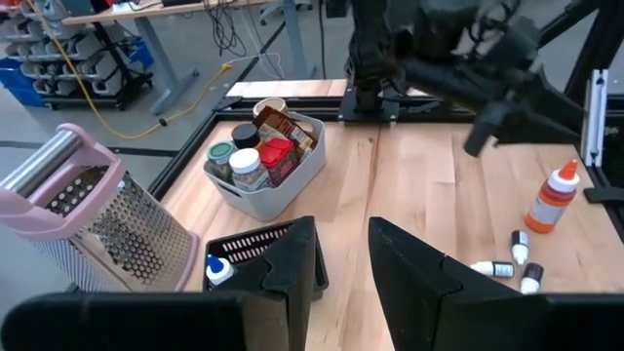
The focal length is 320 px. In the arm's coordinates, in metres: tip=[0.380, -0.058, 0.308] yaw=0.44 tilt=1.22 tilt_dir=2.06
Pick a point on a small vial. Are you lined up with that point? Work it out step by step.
Small vial: at (519, 234)
Going straight down, the gripper lands: below the image
Gap right in the image ≈ 0.231 m
Gap up in the image ≈ 0.201 m
Image right, in the arm's axes = (cos(yaw), sin(yaw)) = (cos(0.44), sin(0.44)) = (0.905, 0.426)
Image up, in the arm's axes = (-sin(yaw), cos(yaw)) = (-0.426, 0.905)
Move = gap right · image right + gap up · image up = 0.231 · (0.905, 0.426) + 0.201 · (-0.426, 0.905) = (0.123, 0.280) m
Goal = tip + move = (0.380, -0.058) + (0.123, 0.280) = (0.503, 0.222) m
Length of the move = √(0.123² + 0.280²) = 0.306 m
Lined up (within 0.02 m)? 0.306 ≥ 0.02, so no
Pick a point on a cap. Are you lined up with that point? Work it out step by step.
Cap: at (246, 136)
Going straight down, the gripper lands: below the image
Gap right in the image ≈ -0.144 m
Gap up in the image ≈ 0.363 m
Image right, in the arm's axes = (cos(yaw), sin(yaw)) = (cos(0.44), sin(0.44)) = (0.905, 0.426)
Image up, in the arm's axes = (-sin(yaw), cos(yaw)) = (-0.426, 0.905)
Move = gap right · image right + gap up · image up = -0.144 · (0.905, 0.426) + 0.363 · (-0.426, 0.905) = (-0.285, 0.267) m
Goal = tip + move = (0.380, -0.058) + (-0.285, 0.267) = (0.095, 0.209) m
Length of the move = √((-0.285)² + 0.267²) = 0.391 m
Lined up (within 0.02 m)? 0.391 ≥ 0.02, so no
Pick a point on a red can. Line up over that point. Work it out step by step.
Red can: at (278, 157)
Going straight down, the gripper lands: below the image
Gap right in the image ≈ -0.095 m
Gap up in the image ≈ 0.339 m
Image right, in the arm's axes = (cos(yaw), sin(yaw)) = (cos(0.44), sin(0.44)) = (0.905, 0.426)
Image up, in the arm's axes = (-sin(yaw), cos(yaw)) = (-0.426, 0.905)
Move = gap right · image right + gap up · image up = -0.095 · (0.905, 0.426) + 0.339 · (-0.426, 0.905) = (-0.230, 0.266) m
Goal = tip + move = (0.380, -0.058) + (-0.230, 0.266) = (0.150, 0.208) m
Length of the move = √((-0.230)² + 0.266²) = 0.352 m
Lined up to begin with (within 0.02 m)? 0.352 ≥ 0.02, so no
